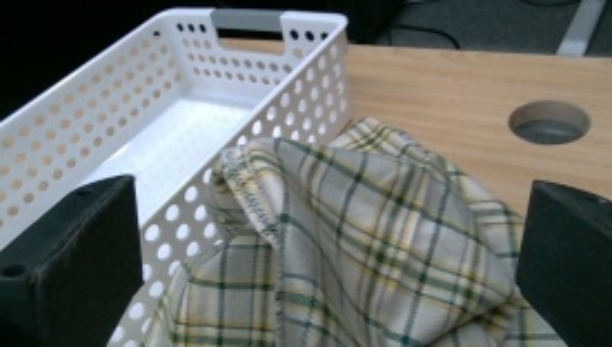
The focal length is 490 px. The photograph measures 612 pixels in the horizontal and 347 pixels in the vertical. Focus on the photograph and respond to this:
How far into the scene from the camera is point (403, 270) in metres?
0.166

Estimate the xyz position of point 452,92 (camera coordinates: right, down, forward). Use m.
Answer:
(0.116, -0.065, 0.388)

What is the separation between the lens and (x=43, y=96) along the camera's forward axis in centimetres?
37.5

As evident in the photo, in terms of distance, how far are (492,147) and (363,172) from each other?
19.2 cm

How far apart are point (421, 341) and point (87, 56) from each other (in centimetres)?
148.1

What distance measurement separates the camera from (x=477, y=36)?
159.7 centimetres

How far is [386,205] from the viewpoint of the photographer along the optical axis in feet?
0.571

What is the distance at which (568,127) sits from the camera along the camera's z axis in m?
0.348

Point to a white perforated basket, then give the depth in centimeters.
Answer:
(83, 170), 41.5 centimeters

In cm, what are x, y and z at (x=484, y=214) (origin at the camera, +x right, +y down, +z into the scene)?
(7.1, 1.6, 19.6)

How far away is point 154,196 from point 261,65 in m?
0.143

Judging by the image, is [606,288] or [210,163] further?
[210,163]

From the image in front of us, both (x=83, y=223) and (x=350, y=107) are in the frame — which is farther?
(x=350, y=107)

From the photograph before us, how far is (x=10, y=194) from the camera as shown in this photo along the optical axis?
1.214ft

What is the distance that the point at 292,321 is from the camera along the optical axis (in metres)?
0.119

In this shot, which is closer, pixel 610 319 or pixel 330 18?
pixel 610 319

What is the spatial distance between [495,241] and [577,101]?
20.8 cm

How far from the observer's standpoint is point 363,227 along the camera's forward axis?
16.9 centimetres

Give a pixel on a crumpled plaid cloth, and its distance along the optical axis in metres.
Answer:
(350,279), 0.156 metres
